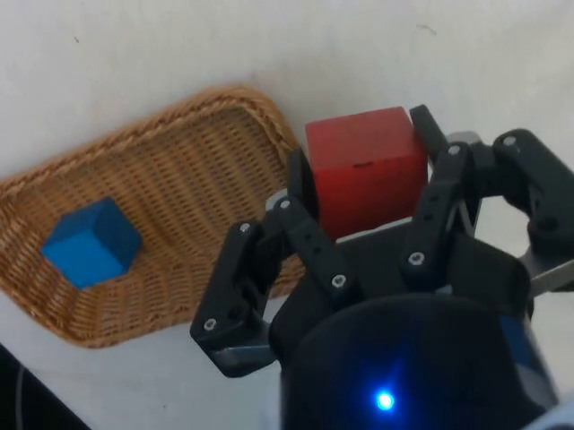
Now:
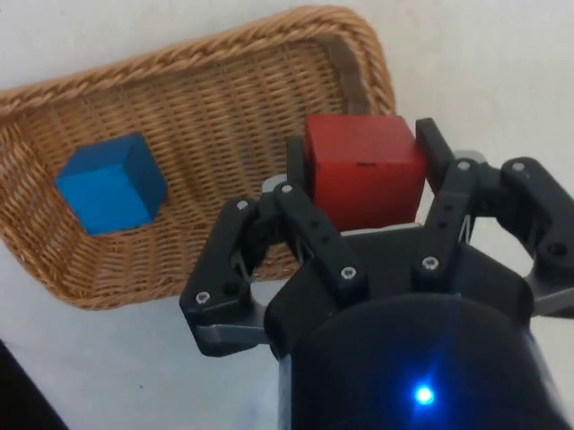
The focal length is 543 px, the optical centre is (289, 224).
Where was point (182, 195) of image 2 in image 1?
[157, 242]
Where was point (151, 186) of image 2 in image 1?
[124, 241]
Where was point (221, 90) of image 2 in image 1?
[169, 154]
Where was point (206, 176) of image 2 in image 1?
[173, 224]
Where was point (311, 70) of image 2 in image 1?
[239, 127]
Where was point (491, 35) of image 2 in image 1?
[389, 74]
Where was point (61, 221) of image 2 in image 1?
[61, 277]
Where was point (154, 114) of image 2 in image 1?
[119, 180]
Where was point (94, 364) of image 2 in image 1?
[118, 391]
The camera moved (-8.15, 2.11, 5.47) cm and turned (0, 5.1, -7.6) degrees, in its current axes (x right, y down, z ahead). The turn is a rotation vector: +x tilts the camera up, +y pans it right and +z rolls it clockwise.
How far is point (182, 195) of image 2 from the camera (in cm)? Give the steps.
In image 1: (157, 242)
Lens distortion: small
With the camera's turn undone = (157, 242) rotated by (0, -5.1, 7.6) degrees = (103, 221)
Parallax in x = 103 - 182 = -79 px
Pixels from centre = 103 - 289 = -186 px
Depth = (focal length * move right - pixels from centre * move ahead) / parallax = (543 * (-8.15) - (-186) * 5.47) / (-79) = (-4425.45 - (-1017.42)) / (-79) = -3408.03 / (-79) = 43.1 cm
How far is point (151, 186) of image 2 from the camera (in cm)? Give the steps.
In image 1: (124, 241)
Lens distortion: small
With the camera's turn undone = (124, 241) rotated by (0, -5.1, 7.6) degrees = (69, 216)
Parallax in x = 69 - 151 = -82 px
Pixels from centre = 69 - 289 = -220 px
Depth = (focal length * move right - pixels from centre * move ahead) / parallax = (543 * (-8.15) - (-220) * 5.47) / (-82) = (-4425.45 - (-1203.4)) / (-82) = -3222.05 / (-82) = 39.3 cm
